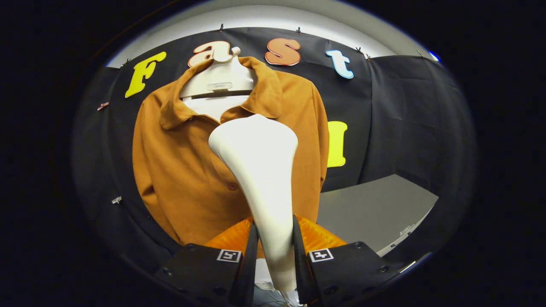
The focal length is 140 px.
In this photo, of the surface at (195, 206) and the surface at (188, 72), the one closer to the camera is the surface at (188, 72).
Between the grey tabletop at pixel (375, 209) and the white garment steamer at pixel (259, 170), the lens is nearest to the white garment steamer.
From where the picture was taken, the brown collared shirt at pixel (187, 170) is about 21.8 cm away.
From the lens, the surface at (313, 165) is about 27.0 cm away.
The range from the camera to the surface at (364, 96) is 79.6 cm.
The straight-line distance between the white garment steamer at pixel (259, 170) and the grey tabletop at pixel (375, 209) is 41.7 cm.
